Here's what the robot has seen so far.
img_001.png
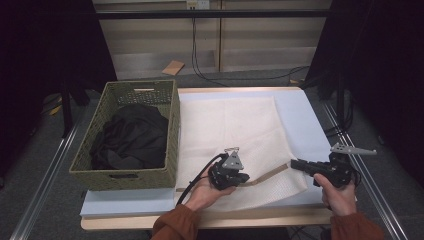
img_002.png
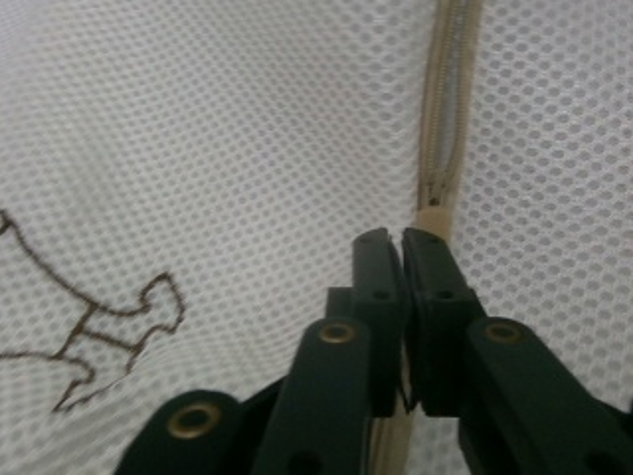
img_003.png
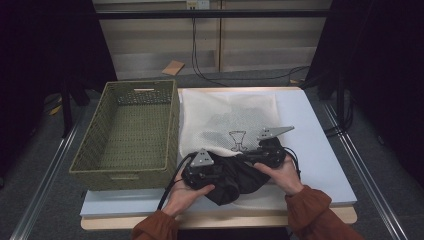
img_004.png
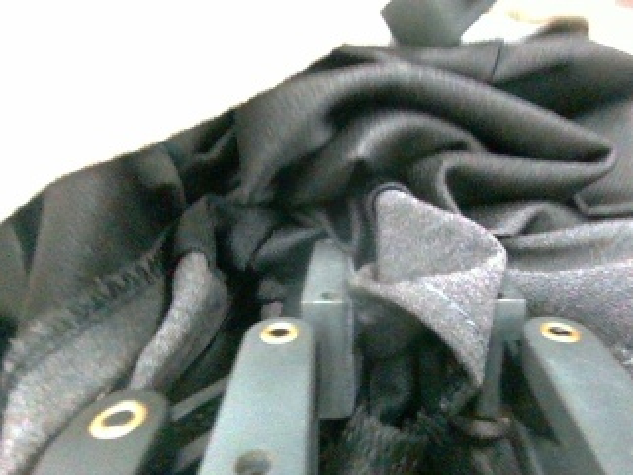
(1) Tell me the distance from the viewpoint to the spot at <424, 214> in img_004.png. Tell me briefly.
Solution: Close to 9 centimeters.
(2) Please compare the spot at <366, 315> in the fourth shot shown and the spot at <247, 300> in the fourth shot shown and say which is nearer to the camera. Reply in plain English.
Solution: Looks like the spot at <366, 315> in the fourth shot shown.
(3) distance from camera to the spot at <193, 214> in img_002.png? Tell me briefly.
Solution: About 13 centimeters from the camera.
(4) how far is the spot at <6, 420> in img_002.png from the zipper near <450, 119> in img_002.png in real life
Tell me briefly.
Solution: Around 13 centimeters.
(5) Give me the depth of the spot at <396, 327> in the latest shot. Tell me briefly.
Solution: Close to 8 centimeters.
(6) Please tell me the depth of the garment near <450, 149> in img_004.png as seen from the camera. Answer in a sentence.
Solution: The camera is 10 centimeters from the garment near <450, 149> in img_004.png.
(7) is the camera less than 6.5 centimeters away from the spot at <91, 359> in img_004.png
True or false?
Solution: False.
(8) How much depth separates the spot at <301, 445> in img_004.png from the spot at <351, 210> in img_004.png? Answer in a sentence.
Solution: I'd say 5 centimeters.
